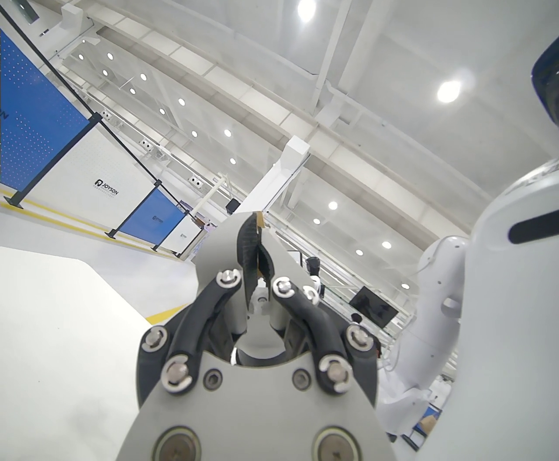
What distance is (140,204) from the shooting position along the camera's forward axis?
10.902 feet

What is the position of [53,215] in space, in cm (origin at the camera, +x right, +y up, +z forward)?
(-234.0, 19.9, 217.6)

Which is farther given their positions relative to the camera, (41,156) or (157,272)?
(157,272)

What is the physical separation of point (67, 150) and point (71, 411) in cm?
259.0

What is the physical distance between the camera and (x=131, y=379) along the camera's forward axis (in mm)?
370

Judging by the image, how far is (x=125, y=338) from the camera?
1.475 ft

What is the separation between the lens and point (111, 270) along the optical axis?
7.215 feet

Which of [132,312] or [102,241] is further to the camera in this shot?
[102,241]

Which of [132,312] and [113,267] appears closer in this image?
[132,312]

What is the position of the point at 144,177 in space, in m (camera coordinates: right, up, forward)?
(-1.762, 0.821, 3.018)

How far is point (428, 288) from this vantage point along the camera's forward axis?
402 millimetres

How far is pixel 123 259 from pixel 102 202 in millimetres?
801

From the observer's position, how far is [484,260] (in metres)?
0.22

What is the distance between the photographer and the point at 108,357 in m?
0.37

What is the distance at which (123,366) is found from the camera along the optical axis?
1.250 ft

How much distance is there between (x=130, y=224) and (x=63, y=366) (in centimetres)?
366.6

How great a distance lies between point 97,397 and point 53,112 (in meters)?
2.41
